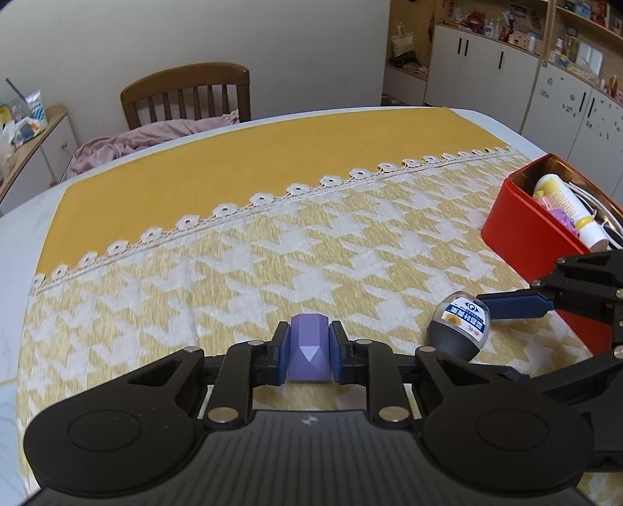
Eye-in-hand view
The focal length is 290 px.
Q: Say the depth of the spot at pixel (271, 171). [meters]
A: 0.292 meters.
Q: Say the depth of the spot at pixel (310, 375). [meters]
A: 0.134 meters.
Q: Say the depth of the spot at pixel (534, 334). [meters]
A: 0.166 meters.
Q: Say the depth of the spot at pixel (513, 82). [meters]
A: 1.375 meters.
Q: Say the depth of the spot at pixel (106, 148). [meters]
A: 0.588 meters.
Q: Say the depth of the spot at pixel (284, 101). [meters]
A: 1.019 meters.
